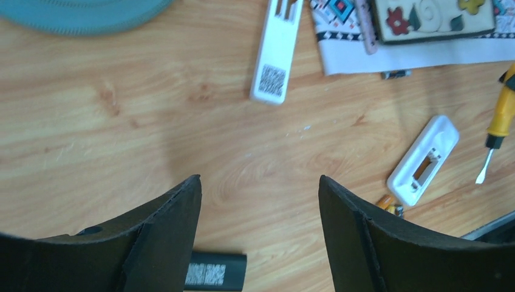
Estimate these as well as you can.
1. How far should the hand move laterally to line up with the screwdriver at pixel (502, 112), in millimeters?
Right 240mm.
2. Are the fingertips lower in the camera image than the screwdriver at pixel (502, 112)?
Yes.
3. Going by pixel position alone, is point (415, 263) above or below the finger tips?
Below.
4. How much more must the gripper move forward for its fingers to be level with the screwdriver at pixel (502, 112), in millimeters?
111mm.
